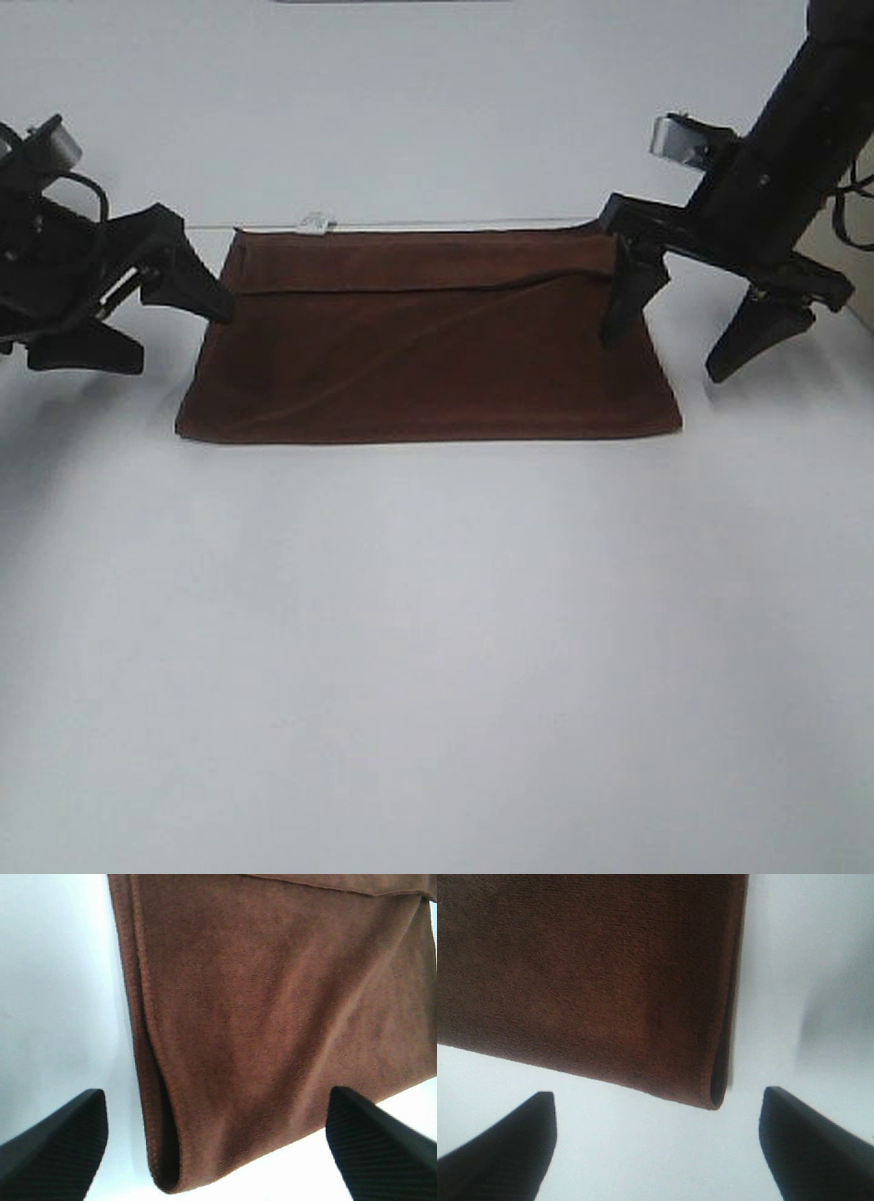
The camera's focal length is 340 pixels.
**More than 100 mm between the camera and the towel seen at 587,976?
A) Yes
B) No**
A

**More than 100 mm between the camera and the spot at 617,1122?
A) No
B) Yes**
B

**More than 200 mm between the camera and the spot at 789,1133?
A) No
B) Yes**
A

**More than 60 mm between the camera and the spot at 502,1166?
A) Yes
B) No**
A

